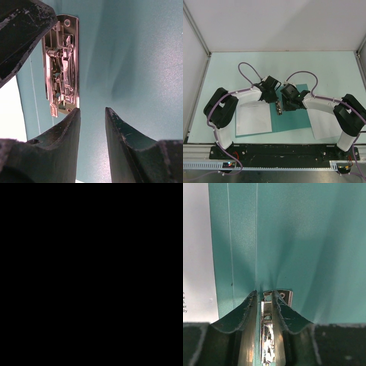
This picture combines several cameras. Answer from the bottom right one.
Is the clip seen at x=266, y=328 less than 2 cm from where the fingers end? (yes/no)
No
